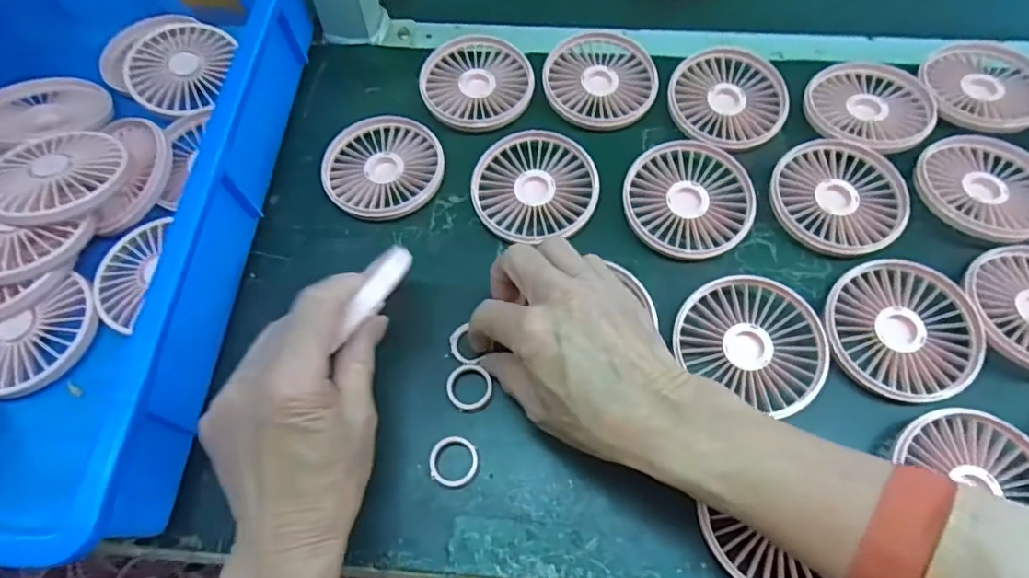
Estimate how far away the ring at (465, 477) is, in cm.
32.5
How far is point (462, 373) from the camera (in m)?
0.342
